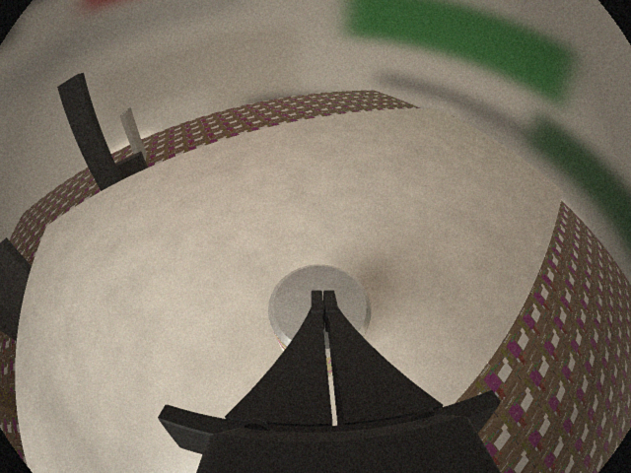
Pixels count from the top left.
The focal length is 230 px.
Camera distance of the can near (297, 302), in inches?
5.4in, roughly.

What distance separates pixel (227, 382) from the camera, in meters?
About 0.197m.

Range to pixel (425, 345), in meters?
It's about 0.227m away.

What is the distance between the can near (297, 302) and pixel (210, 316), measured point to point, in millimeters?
Looks like 170mm.

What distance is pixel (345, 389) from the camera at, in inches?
2.0in, roughly.

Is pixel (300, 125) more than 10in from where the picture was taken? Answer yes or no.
Yes

